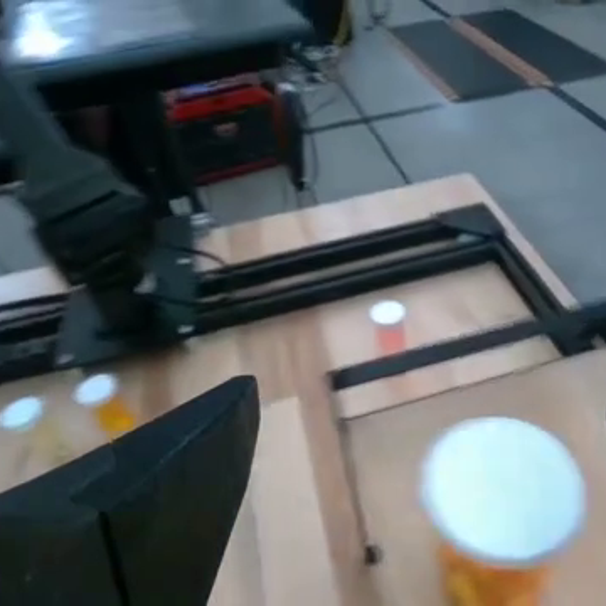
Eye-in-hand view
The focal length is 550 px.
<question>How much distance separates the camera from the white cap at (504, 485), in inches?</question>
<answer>Approximately 6.2 inches.</answer>
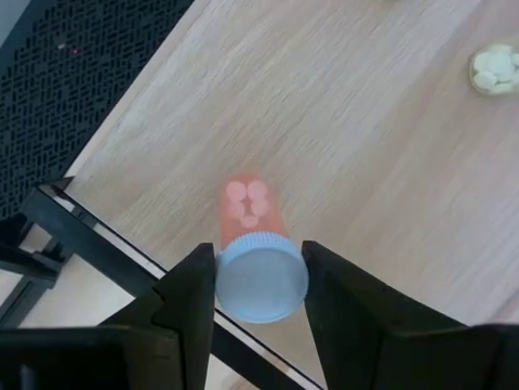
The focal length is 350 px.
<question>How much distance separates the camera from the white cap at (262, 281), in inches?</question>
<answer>Approximately 3.7 inches.</answer>
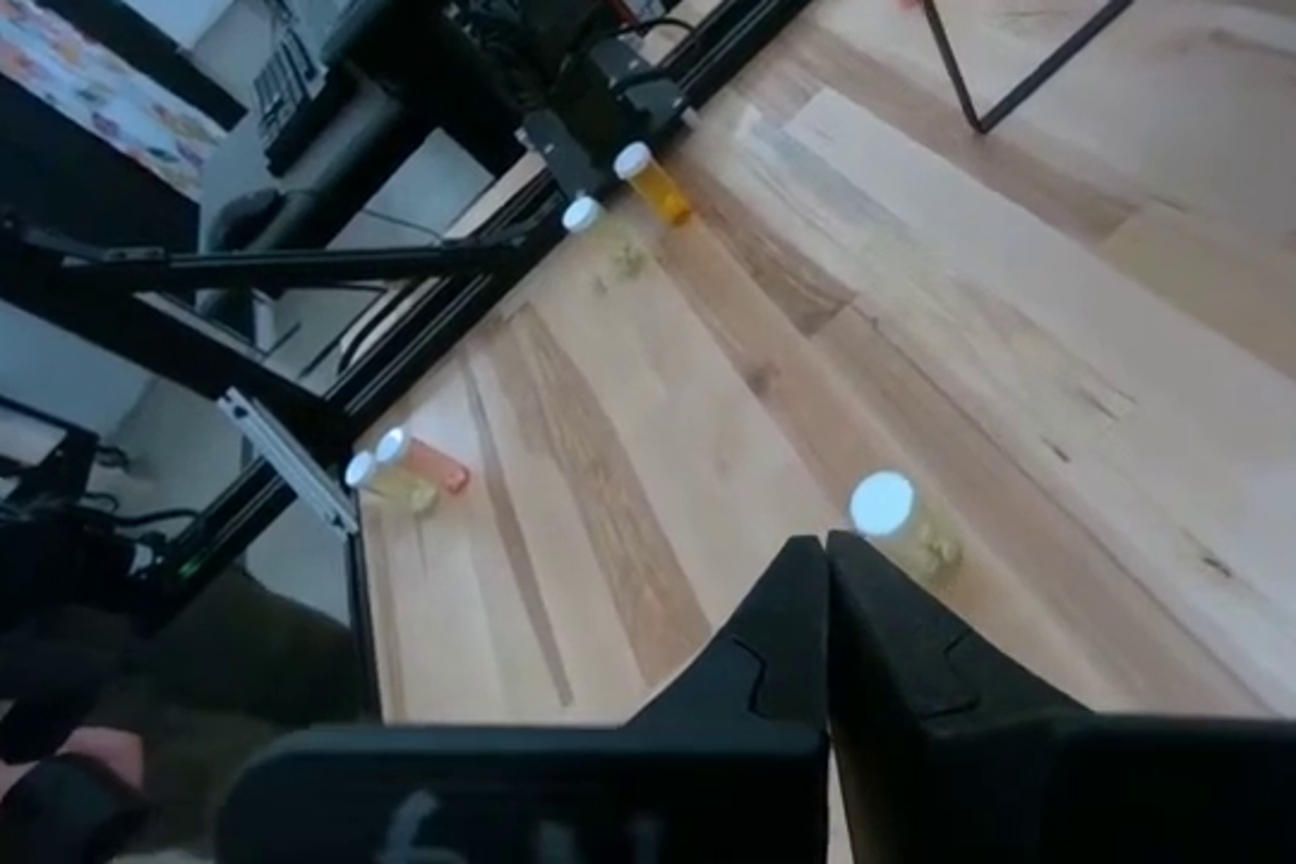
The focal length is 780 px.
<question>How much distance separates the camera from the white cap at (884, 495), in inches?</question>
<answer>Approximately 12.0 inches.</answer>
